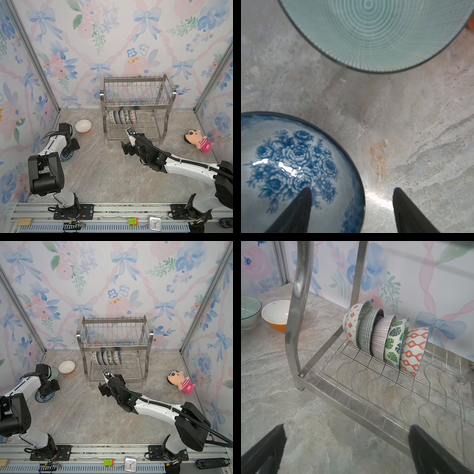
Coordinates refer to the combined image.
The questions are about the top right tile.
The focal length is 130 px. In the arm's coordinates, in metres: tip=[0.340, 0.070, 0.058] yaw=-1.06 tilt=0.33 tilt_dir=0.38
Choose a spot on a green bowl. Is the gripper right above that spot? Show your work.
Green bowl: pixel (372, 30)
Going straight down, the gripper lands at: (352, 195)
Error right in the image ≈ 0.019 m
Error up in the image ≈ 0.118 m
Image right, in the arm's axes = (cos(yaw), sin(yaw)) = (cos(-1.06), sin(-1.06)) = (0.489, -0.872)
Image up, in the arm's axes = (-sin(yaw), cos(yaw)) = (0.872, 0.489)
Move = error right × image right + error up × image up = 0.019 × (0.489, -0.872) + 0.118 × (0.872, 0.489) = (0.112, 0.041) m
New position = tip + move = (0.340, 0.070) + (0.112, 0.041) = (0.452, 0.111) m
Length of the move = √(0.112² + 0.041²) = 0.119 m
Lined up (within 0.02 m)? 0.119 ≥ 0.02, so no
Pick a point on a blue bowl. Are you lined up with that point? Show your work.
Blue bowl: pixel (267, 171)
Going straight down, the gripper lands at: (352, 195)
Error right in the image ≈ -0.080 m
Error up in the image ≈ 0.000 m
Image right, in the arm's axes = (cos(yaw), sin(yaw)) = (cos(-1.06), sin(-1.06)) = (0.489, -0.872)
Image up, in the arm's axes = (-sin(yaw), cos(yaw)) = (0.872, 0.489)
Move = error right × image right + error up × image up = -0.080 × (0.489, -0.872) + 0.000 × (0.872, 0.489) = (-0.039, 0.070) m
New position = tip + move = (0.340, 0.070) + (-0.039, 0.070) = (0.301, 0.140) m
Length of the move = √((-0.039)² + 0.070²) = 0.080 m
Lined up (within 0.02 m)? 0.080 ≥ 0.02, so no
